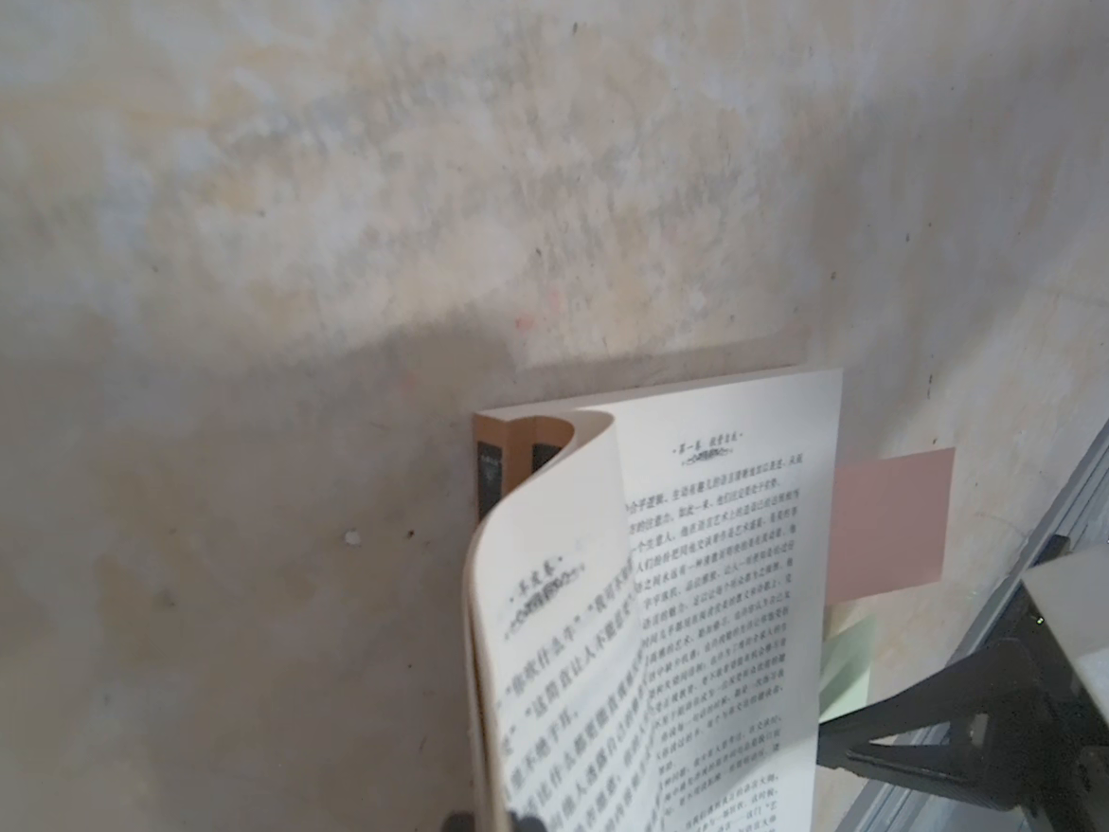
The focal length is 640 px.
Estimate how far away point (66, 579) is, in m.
0.102
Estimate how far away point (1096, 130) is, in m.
0.371
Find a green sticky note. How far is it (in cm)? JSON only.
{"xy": [849, 679], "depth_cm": 30.7}
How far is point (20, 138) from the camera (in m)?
0.088
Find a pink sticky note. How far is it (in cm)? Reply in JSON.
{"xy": [890, 519], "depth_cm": 23.9}
